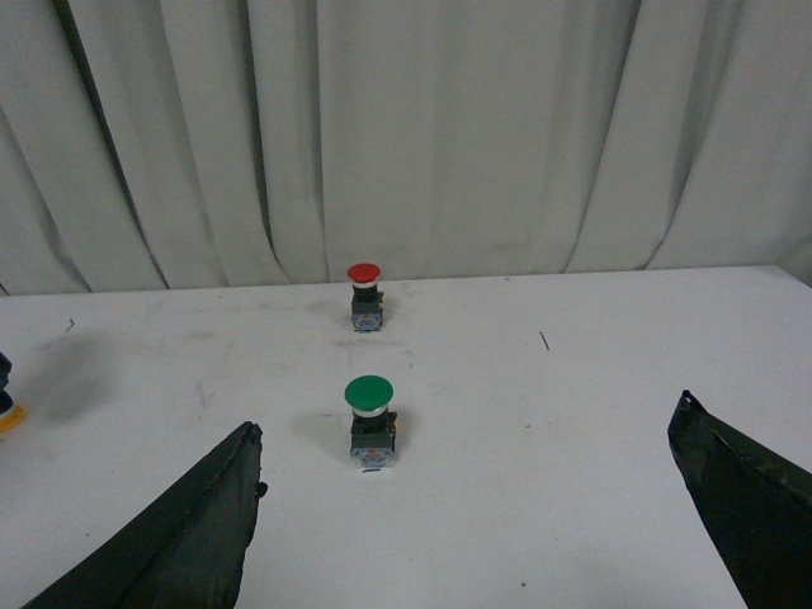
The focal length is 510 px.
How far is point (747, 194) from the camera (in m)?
0.641
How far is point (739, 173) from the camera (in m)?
0.619
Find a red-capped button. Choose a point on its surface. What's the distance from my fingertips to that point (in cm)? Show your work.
Where the fingertips would meet: at (446, 424), depth: about 10.0 cm
Red-capped button: at (362, 273), depth: about 57.1 cm
Ahead = object depth - fingertip depth = 57.1 - 10.0 = 47.1 cm
Right of the fingertips: about -5.8 cm
Down from the fingertips: about -6.4 cm
Total distance = sqrt(ahead^2 + right^2 + down^2) = sqrt(47.1^2 + (-5.8)^2 + (-6.4)^2) = 47.9 cm
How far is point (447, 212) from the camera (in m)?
0.644
